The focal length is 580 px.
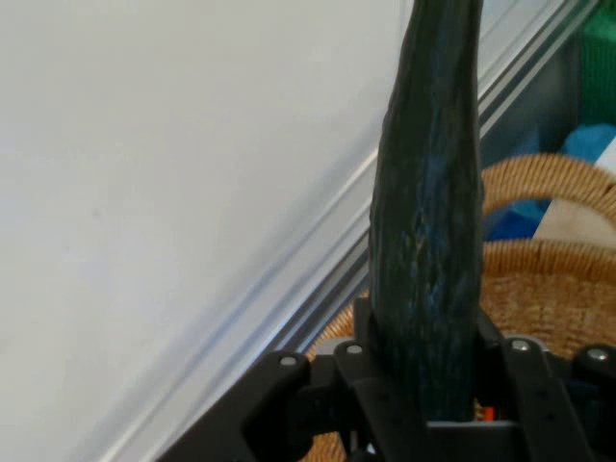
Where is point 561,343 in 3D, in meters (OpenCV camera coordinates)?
(0.150, 0.067, 0.349)

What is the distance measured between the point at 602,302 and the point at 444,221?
0.240m

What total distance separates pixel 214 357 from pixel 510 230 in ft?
1.240

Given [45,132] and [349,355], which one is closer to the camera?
[349,355]

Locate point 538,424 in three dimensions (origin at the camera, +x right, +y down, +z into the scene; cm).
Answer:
(3.9, 3.3, 10.0)

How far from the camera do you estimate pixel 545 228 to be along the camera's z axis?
16.21 inches

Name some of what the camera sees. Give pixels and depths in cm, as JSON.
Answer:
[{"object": "cucumber", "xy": [428, 220], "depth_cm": 13.0}]

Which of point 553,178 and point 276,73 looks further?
point 276,73

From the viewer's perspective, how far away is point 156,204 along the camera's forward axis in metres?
0.432

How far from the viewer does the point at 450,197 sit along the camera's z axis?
0.422 feet

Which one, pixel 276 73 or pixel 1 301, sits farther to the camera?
pixel 276 73

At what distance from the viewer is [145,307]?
462 mm

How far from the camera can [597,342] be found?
13.32 inches

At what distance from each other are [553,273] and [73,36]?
31.0 cm

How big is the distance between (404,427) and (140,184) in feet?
1.151

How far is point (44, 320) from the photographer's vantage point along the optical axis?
0.408 meters

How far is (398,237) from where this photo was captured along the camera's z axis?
5.27 inches

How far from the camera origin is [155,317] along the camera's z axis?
472 millimetres
